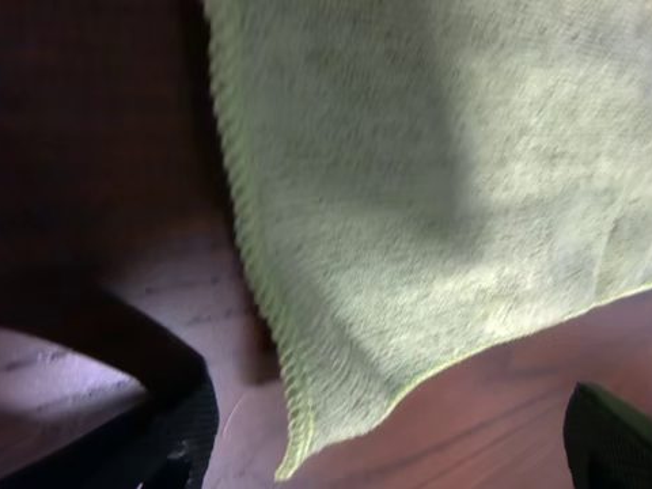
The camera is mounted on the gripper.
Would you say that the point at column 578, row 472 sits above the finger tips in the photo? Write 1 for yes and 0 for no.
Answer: 0.
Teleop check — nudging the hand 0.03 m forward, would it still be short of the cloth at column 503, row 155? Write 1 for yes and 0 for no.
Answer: 1
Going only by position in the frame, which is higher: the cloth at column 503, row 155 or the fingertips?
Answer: In the frame, the cloth at column 503, row 155 appears higher than the fingertips.
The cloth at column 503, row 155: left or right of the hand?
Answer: Hmm, right.
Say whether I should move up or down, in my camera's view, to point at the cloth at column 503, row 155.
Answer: Shift up, then it points at the cloth at column 503, row 155.
